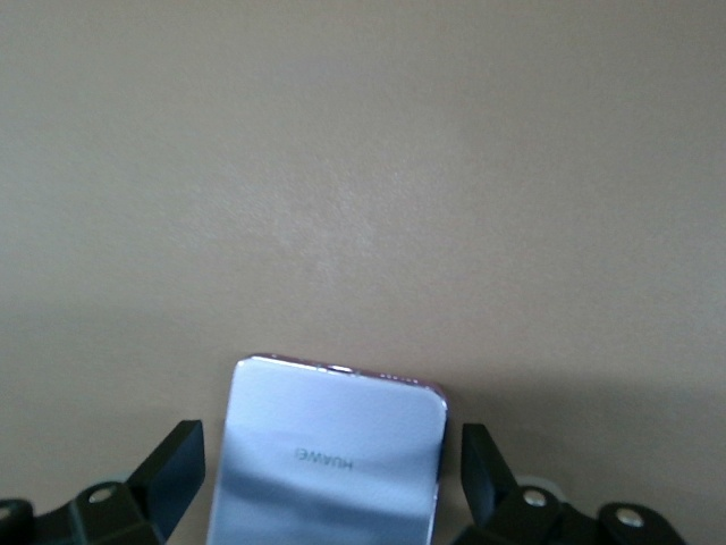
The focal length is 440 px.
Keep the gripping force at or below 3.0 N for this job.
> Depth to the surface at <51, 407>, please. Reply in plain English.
Looks like 177mm.
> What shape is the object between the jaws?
Flat rectangle with rounded corners
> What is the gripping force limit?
The gripping force limit is 3.0 N.
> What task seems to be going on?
The gripper seems to be lining up to grasp a phone lying on a plain surface.
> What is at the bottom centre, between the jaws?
A pale Huawei phone
